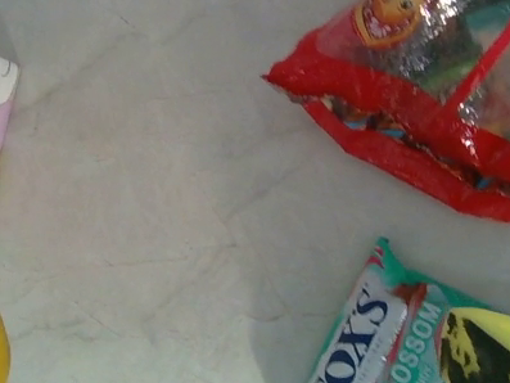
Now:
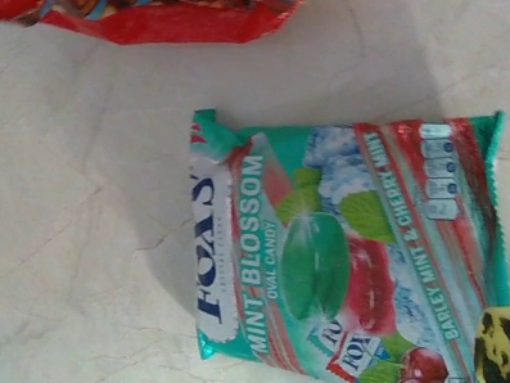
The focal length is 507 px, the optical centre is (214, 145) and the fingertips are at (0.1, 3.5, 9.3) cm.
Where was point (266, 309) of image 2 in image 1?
out of view
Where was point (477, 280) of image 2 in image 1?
out of view
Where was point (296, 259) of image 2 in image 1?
out of view
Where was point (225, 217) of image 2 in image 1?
[386, 342]
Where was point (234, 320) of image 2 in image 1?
out of view
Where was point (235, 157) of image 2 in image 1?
[411, 295]
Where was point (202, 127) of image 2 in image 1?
[384, 254]
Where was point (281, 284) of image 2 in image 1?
out of view
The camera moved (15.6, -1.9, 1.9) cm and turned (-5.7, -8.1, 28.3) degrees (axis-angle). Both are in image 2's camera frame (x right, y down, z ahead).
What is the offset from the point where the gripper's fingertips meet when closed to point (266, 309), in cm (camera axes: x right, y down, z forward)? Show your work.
Same point in image 1: out of view, so can't triangulate
Estimated depth ≈ 23.5 cm
Right of the camera = (x − centre x) × depth ÷ focal length = (266 − 214) × 23.5 ÷ 507 = 2.4 cm
Down from the camera = (y − centre y) × depth ÷ focal length = (309 − 145) × 23.5 ÷ 507 = 7.6 cm
Offset = (right, down, depth) − fingertips = (2.4, 7.6, 23.5) − (0.1, 3.5, 9.3) = (2.3, 4.1, 14.2) cm
Would closing now pinch that exact spot? no
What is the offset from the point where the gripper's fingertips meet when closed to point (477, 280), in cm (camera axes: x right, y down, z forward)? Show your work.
Same point in image 1: out of view, so can't triangulate
Estimated depth ≈ 20.3 cm
Right of the camera = (x − centre x) × depth ÷ focal length = (477 − 214) × 20.3 ÷ 507 = 10.5 cm
Down from the camera = (y − centre y) × depth ÷ focal length = (280 − 145) × 20.3 ÷ 507 = 5.4 cm
Offset = (right, down, depth) − fingertips = (10.5, 5.4, 20.3) − (0.1, 3.5, 9.3) = (10.4, 1.9, 11.0) cm
Would closing now pinch that exact spot? no
